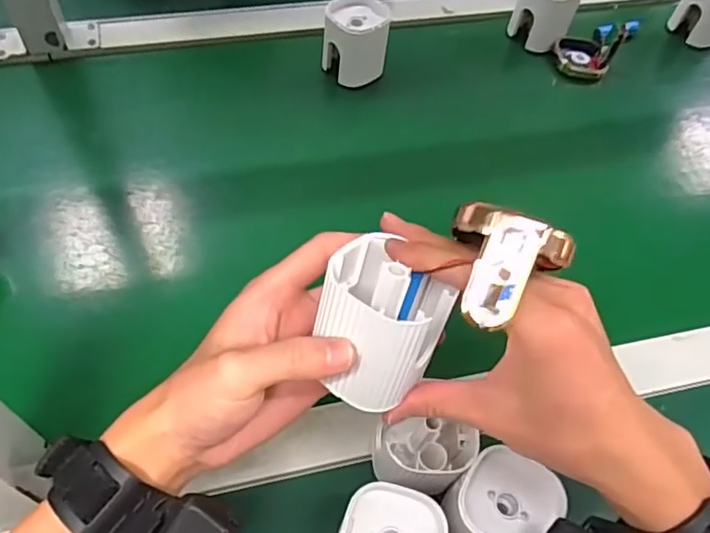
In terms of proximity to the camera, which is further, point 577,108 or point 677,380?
point 577,108

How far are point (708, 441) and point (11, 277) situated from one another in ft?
1.77

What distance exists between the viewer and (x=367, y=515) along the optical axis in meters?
0.32

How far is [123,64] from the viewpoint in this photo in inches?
24.17

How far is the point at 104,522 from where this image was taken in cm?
26.9

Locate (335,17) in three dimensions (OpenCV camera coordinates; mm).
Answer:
(-19, -234, 565)

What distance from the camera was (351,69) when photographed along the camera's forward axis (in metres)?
0.58

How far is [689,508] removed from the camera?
0.26 metres

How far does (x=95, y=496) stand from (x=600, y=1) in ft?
2.47

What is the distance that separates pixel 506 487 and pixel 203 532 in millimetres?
169

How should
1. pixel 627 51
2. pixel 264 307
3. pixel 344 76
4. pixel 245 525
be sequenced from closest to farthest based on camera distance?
pixel 264 307 < pixel 245 525 < pixel 344 76 < pixel 627 51

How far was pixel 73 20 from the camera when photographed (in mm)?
607

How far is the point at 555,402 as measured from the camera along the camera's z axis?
253 mm

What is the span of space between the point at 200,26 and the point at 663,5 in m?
0.53

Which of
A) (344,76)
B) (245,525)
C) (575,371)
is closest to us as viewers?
(575,371)

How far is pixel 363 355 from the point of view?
0.26 meters

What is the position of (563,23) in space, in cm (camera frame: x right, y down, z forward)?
(21.9, -25.5, 63.8)

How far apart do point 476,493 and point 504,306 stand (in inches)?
5.69

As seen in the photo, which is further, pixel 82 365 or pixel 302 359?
pixel 82 365

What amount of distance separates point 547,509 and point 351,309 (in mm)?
173

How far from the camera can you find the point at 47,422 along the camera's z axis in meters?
0.39

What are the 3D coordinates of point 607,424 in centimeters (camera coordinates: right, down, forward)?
(11.0, 6.9, 26.2)

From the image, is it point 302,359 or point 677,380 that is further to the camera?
point 677,380
